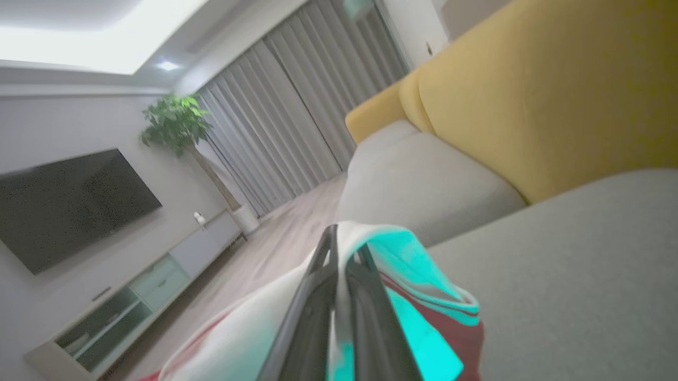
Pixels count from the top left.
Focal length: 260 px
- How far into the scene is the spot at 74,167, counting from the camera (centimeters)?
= 218.2
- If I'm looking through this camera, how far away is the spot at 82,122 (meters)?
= 2.456
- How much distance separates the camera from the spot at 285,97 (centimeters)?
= 364.6
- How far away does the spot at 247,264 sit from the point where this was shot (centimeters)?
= 245.1
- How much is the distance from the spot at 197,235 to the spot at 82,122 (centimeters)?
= 156.6
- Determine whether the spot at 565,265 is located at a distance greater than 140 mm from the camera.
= Yep.
